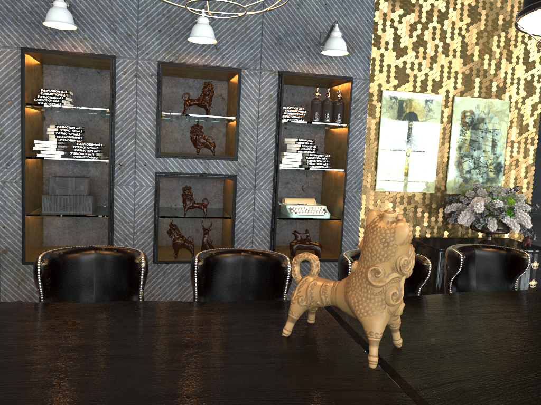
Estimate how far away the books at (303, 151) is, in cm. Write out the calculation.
Endpoints: (286, 150), (316, 152)
Real size ≈ 30.3 cm
Apparent size = √((316 − 286)² + (152 − 150)²) = 30 px
Focal length ≈ 470 px
Depth = focal length × real size / apparent size = 470 × 30.3 / 30 = 474.7 cm
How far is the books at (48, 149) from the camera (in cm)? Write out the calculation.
Endpoints: (33, 148), (63, 149)
Real size ≈ 27.2 cm
Apparent size = √((63 − 33)² + (149 − 148)²) = 30 px
Depth = focal length × real size / apparent size = 470 × 27.2 / 30 = 426.1 cm
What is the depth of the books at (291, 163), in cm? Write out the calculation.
Endpoints: (281, 162), (301, 164)
Real size ≈ 20.0 cm
Apparent size = √((301 − 281)² + (164 − 162)²) = 20 px
Depth = focal length × real size / apparent size = 470 × 20.0 / 20 = 470.0 cm
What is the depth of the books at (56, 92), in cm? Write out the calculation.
Endpoints: (39, 91), (73, 93)
Real size ≈ 29.9 cm
Apparent size = √((73 − 39)² + (93 − 91)²) = 34 px
Depth = focal length × real size / apparent size = 470 × 29.9 / 34 = 413.3 cm
